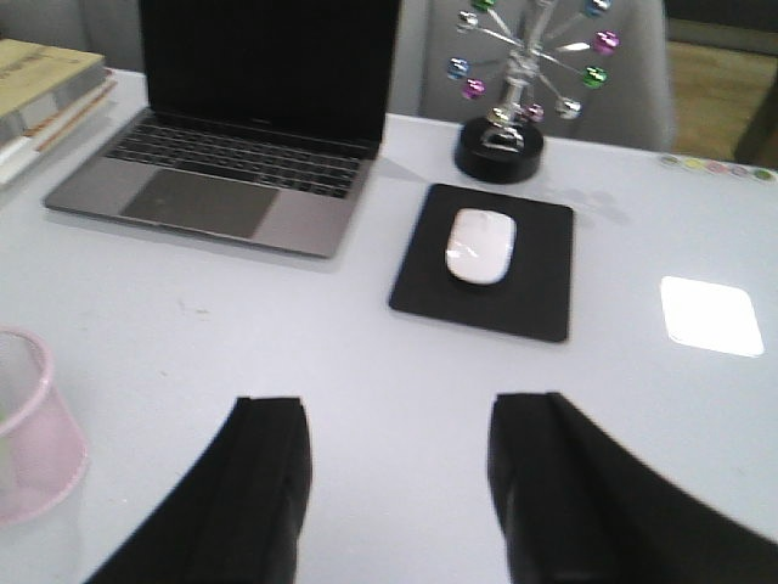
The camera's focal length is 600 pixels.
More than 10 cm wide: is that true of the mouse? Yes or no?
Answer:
no
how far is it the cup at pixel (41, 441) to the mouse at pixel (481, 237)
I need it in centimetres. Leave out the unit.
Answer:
39
